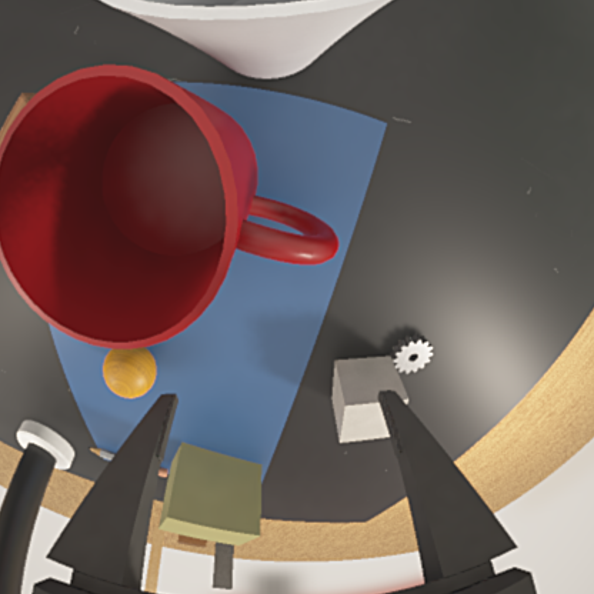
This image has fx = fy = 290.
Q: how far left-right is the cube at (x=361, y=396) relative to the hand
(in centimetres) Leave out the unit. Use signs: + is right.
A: 5.5
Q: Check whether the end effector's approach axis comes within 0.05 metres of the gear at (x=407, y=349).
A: No
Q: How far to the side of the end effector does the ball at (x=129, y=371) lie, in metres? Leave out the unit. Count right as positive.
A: -0.096
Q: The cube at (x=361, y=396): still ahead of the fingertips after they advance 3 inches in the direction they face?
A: No
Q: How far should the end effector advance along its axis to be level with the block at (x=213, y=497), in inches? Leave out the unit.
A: 0.8
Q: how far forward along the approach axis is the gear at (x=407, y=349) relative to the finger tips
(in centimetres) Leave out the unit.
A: 6.6
